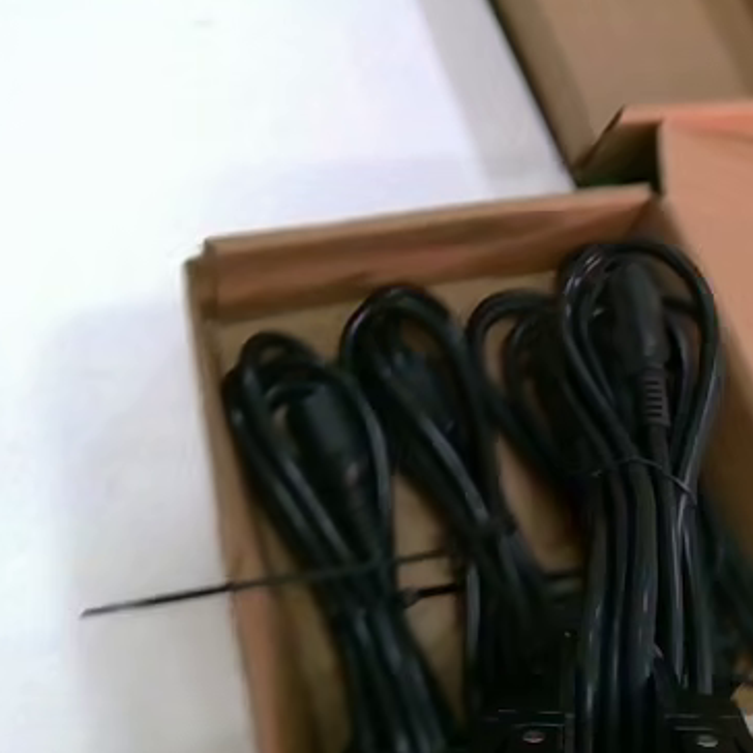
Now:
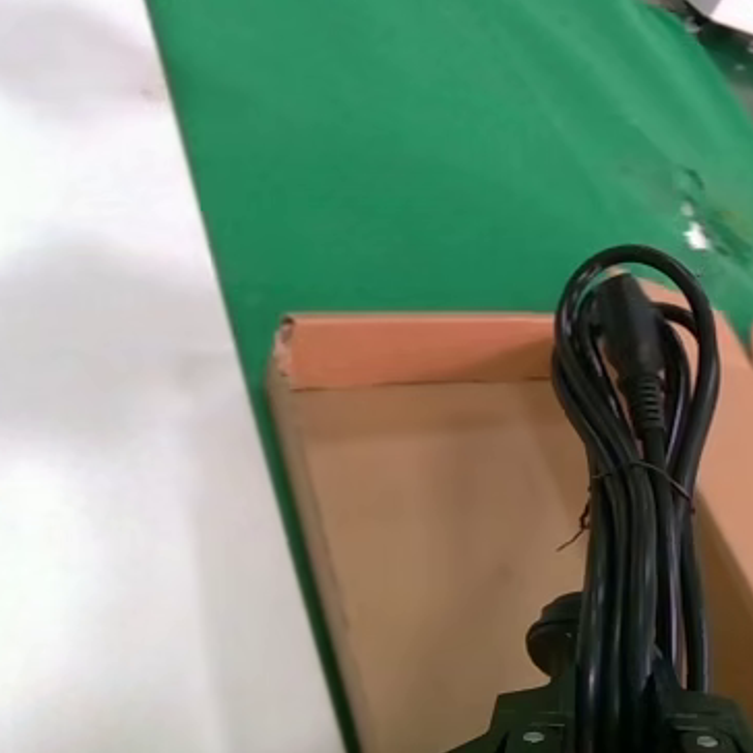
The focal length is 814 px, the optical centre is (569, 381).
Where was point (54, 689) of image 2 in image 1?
[321, 8]
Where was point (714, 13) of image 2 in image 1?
out of view
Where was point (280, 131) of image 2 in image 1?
out of view
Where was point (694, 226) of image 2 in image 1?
out of view
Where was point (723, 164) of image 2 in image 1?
out of view
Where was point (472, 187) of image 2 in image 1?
out of view
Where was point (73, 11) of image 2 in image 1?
out of view
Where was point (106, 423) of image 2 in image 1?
out of view
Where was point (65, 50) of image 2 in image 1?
out of view
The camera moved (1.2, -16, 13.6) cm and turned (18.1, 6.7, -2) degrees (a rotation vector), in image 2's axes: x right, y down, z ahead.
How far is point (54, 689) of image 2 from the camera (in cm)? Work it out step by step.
Match in image 1: (321, 8)
Lens distortion: small
With the camera's turn undone = (321, 8) rotated by (-18.1, -6.7, 2) degrees = (248, 270)
Shift in y = 270 - 689 = -419 px
Pixels from centre = 270 - 381 = -111 px
Depth = (focal length · move down - pixels from centre · move ahead) / shift = (814 · (-16) - (-111) · 13.6) / (-419) = (-13024 - (-1509.6)) / (-419) = -11514.4 / (-419) = 27.5 cm
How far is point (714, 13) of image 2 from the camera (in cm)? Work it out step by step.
Match in image 1: out of view, so can't triangulate
Depth by eye ≈ 268.5 cm
